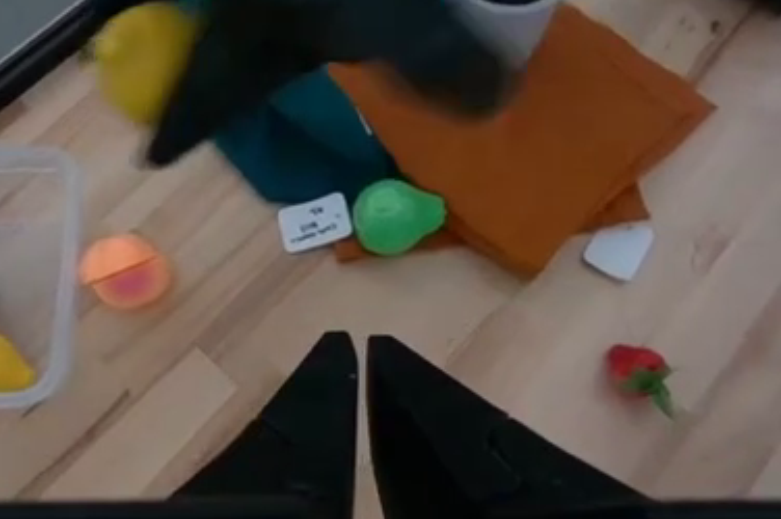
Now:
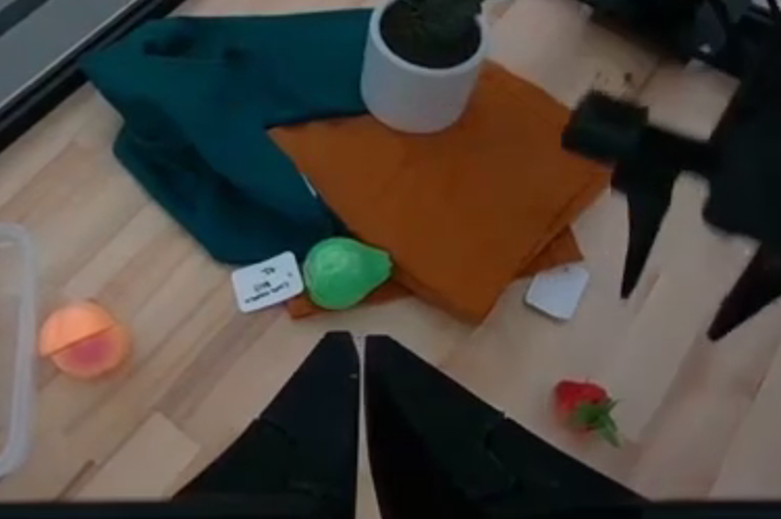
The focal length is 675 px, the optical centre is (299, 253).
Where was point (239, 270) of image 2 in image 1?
[286, 209]
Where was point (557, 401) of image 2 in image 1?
[610, 365]
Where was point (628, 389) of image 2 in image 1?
[685, 358]
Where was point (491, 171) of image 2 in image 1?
[557, 119]
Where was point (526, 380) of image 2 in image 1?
[577, 342]
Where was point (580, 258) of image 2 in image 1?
[646, 217]
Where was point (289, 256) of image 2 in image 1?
[339, 197]
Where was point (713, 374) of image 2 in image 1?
[777, 349]
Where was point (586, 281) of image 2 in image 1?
[650, 241]
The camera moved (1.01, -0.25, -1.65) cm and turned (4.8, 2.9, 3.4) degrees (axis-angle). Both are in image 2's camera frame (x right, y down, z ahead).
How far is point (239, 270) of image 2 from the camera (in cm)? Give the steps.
Same point in image 1: (286, 209)
Lens distortion: small
Without the rotation = (286, 209) rotated by (-4.8, -2.9, -3.4) degrees = (251, 267)
Parallax in x = 251 - 239 = 12 px
Pixels from centre = 251 - 299 = -48 px
Depth = (focal length · move right - pixels from centre · move ahead) / parallax = (675 · 1.01 - (-48) · (-1.65)) / 12 = (681.75 - 79.2) / 12 = 602.55 / 12 = 50.2 cm
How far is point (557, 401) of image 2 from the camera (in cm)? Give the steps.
Same point in image 1: (610, 365)
Lens distortion: small
Without the rotation = (610, 365) rotated by (-4.8, -2.9, -3.4) degrees = (582, 403)
Parallax in x = 582 - 557 = 25 px
Pixels from centre = 582 - 299 = 283 px
Depth = (focal length · move right - pixels from centre · move ahead) / parallax = (675 · 1.01 - 283 · (-1.65)) / 25 = (681.75 - (-466.95)) / 25 = 1148.7 / 25 = 45.9 cm
